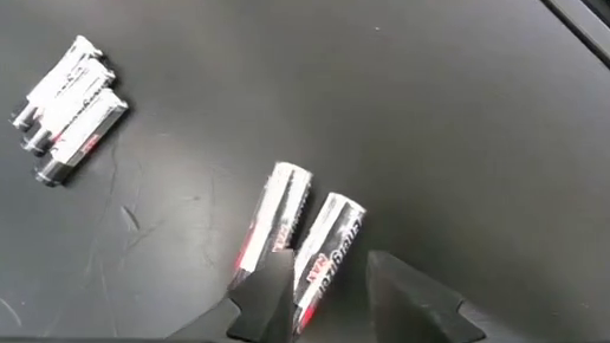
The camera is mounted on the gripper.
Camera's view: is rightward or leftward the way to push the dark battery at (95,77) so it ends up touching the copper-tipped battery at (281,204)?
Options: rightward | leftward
rightward
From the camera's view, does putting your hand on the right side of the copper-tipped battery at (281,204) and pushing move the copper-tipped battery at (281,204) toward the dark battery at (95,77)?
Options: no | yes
yes
